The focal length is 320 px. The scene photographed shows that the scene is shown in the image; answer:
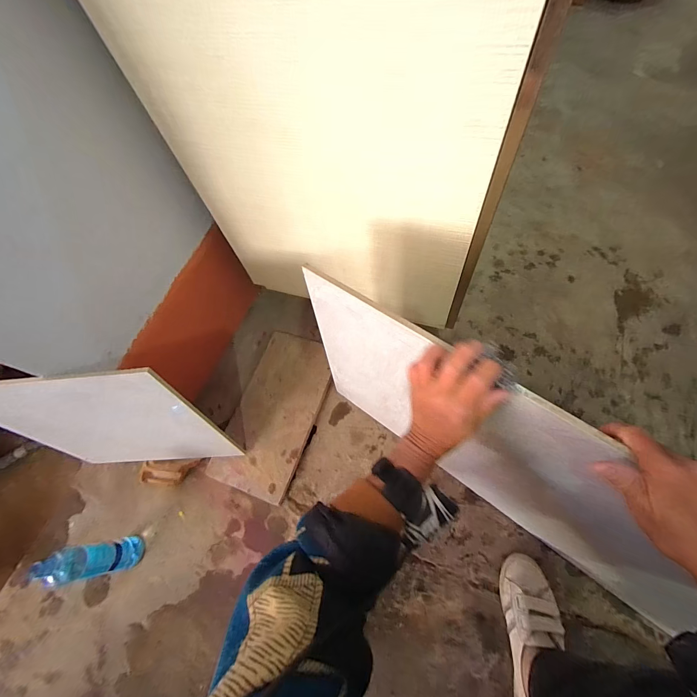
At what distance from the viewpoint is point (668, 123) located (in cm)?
108.2

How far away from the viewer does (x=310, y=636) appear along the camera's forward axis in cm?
24.4

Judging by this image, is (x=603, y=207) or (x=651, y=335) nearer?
(x=651, y=335)

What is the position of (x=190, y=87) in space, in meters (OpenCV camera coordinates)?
(-0.215, -0.355, 0.437)

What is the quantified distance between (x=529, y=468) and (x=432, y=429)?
19.6 cm

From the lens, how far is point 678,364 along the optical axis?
757 millimetres

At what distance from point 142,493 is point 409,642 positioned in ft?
2.228

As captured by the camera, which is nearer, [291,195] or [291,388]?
[291,195]

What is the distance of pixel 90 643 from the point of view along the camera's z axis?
0.703 meters

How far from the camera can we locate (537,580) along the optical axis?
0.598 meters

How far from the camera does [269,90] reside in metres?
0.419

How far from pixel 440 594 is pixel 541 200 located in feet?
3.722

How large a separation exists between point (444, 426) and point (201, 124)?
0.543 meters

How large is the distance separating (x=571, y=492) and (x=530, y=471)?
50mm

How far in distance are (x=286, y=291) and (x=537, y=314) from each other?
2.161ft

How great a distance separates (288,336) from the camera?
891mm

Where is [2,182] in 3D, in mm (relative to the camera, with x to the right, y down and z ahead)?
(-524, -252, 488)

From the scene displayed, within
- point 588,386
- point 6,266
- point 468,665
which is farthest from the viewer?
point 588,386

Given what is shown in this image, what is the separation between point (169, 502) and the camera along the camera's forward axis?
776 millimetres

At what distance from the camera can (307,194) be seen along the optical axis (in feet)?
1.807

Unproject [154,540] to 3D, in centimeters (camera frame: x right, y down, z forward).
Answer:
(-45.3, 44.8, 74.9)

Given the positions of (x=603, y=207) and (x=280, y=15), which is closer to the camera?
(x=280, y=15)

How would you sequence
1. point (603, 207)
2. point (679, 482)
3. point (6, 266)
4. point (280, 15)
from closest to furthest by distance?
point (679, 482)
point (280, 15)
point (6, 266)
point (603, 207)
